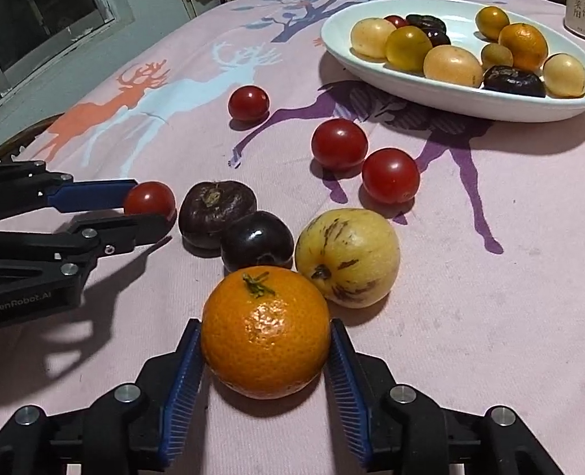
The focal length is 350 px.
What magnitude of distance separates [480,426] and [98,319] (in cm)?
17.6

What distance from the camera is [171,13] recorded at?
1.25m

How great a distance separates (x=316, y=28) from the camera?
0.36m

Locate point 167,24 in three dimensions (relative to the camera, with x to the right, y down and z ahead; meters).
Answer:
(-0.533, -0.949, 1.255)

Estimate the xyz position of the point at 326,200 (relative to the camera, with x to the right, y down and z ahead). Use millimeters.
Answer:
(18, -20, 185)

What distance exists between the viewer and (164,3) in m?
1.20

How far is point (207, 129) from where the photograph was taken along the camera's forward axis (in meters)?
0.26

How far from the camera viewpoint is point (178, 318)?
0.506ft

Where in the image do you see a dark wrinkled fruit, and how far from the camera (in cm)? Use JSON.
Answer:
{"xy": [217, 213], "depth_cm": 16.9}

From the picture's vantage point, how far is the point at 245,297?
0.340 feet

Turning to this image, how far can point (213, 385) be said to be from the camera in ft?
0.43

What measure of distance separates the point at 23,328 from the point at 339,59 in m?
0.28

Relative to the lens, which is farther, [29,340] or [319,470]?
[29,340]

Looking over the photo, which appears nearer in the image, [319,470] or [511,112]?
[319,470]

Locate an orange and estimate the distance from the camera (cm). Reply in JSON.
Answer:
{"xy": [266, 331], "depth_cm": 9.8}

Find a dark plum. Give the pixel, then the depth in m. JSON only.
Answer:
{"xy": [258, 240], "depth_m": 0.148}

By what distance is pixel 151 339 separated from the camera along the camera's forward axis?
14.9cm

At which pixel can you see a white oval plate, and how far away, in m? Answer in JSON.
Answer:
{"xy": [434, 99], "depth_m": 0.188}

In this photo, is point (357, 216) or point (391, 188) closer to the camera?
point (357, 216)

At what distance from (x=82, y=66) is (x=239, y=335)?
1.40 meters

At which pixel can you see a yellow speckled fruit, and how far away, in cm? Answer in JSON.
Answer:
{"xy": [347, 258], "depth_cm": 12.0}

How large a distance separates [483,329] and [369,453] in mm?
89
